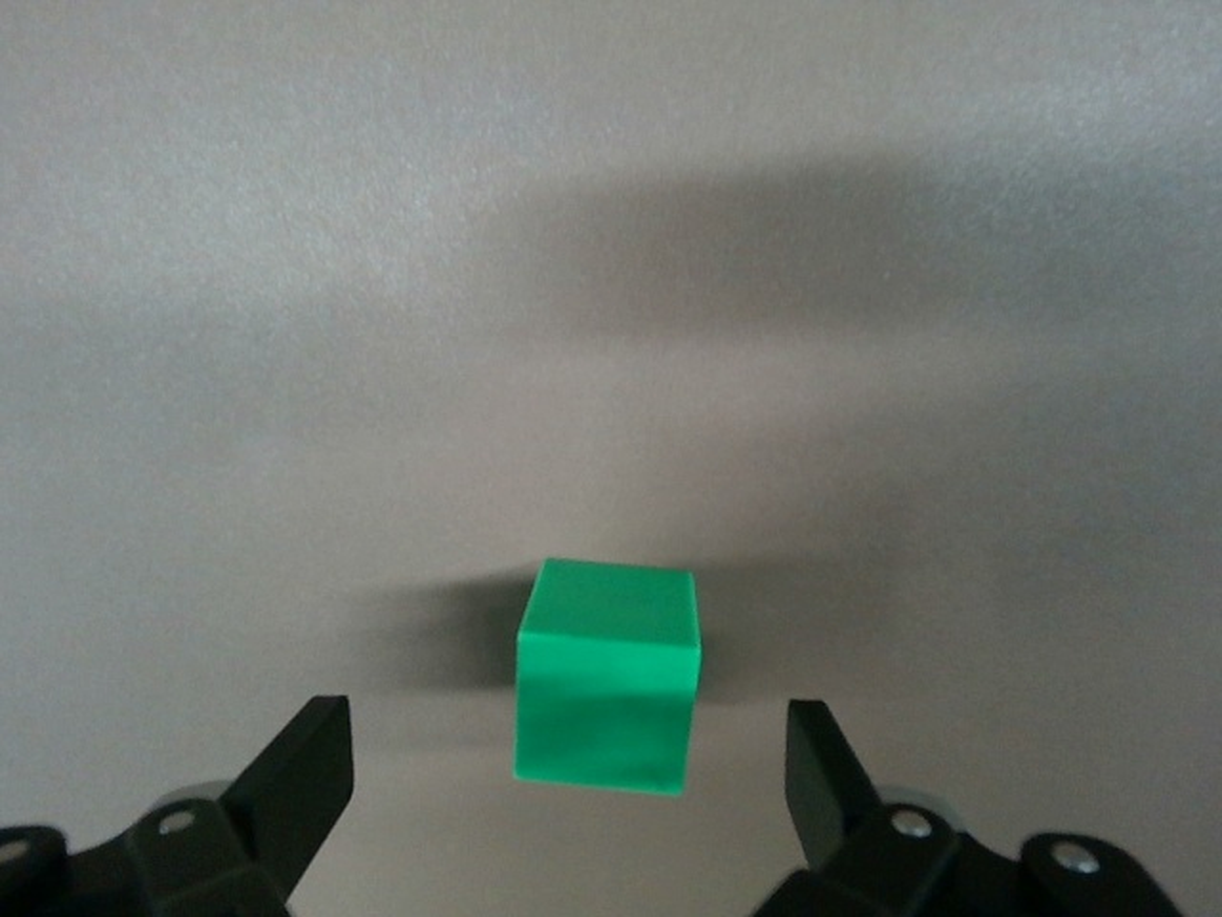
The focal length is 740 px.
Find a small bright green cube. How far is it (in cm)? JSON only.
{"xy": [608, 639], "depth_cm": 13.5}
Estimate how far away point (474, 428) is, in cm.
15.5
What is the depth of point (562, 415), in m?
0.153
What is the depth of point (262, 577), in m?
0.168
